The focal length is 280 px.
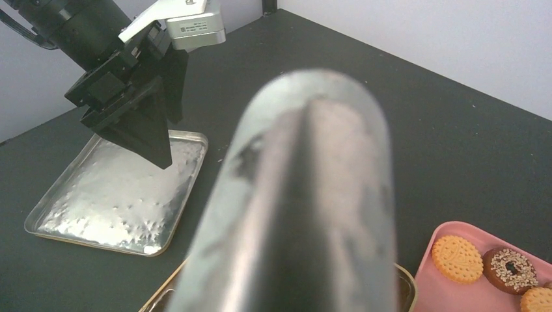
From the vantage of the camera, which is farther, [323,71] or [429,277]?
[323,71]

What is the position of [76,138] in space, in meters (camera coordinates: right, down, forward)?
(-0.312, -0.030, 0.443)

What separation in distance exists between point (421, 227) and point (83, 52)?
37.0cm

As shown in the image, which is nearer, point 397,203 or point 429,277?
point 429,277

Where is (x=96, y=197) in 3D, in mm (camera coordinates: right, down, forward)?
(-231, 53, 367)

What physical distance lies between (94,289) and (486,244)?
1.397 ft

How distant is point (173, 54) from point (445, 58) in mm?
492

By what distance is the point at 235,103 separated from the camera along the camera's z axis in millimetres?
480

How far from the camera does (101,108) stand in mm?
208

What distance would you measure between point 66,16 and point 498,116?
21.74 inches

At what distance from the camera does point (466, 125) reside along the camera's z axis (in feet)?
1.40

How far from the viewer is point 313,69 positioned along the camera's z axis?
0.53m

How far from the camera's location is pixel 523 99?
18.30 inches

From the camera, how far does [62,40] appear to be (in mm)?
202

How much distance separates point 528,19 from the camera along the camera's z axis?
1.329ft

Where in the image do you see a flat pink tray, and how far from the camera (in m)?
(442, 293), 0.278 m

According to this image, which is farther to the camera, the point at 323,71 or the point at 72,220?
the point at 323,71

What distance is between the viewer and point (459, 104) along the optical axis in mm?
456
